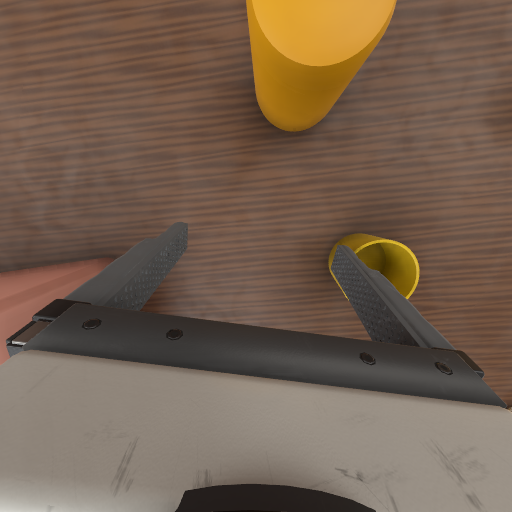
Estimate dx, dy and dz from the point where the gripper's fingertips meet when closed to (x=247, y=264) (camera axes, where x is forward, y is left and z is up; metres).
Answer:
(0.075, 0.015, -0.018)

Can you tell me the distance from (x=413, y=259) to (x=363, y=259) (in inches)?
2.26

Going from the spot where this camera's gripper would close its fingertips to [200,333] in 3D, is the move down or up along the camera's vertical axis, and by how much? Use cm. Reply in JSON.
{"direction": "down", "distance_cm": 3.2}

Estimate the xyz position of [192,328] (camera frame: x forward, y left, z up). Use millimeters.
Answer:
(73, 20, -22)

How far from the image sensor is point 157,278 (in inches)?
5.75

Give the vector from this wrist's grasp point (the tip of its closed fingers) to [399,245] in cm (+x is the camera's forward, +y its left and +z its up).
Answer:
(0.2, -12.2, 0.1)

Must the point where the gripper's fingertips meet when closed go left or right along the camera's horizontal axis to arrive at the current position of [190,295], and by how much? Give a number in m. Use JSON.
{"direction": "left", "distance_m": 0.087}

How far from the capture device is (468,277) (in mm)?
275

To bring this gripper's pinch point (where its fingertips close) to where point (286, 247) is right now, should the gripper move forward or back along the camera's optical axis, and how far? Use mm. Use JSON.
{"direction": "forward", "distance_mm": 68}

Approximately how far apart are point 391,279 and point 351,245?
0.07 metres

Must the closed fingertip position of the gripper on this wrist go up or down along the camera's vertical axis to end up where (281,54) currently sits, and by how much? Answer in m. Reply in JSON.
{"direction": "up", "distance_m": 0.100}

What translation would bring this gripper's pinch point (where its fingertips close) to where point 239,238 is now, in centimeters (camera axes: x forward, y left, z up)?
(6.8, 2.4, 1.2)

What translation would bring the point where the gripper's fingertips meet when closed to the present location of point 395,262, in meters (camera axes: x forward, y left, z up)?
(0.039, -0.140, -0.015)

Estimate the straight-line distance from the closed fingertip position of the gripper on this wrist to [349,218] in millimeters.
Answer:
120

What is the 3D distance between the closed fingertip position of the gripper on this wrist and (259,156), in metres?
0.11

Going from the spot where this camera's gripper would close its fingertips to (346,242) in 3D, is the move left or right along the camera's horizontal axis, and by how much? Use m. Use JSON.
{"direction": "right", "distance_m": 0.089}

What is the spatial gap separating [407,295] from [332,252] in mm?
82

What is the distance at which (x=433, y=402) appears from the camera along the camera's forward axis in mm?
61

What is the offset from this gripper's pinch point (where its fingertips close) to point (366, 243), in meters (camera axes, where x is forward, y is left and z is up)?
(0.003, -0.093, 0.003)

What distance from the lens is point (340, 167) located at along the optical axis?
0.25 meters
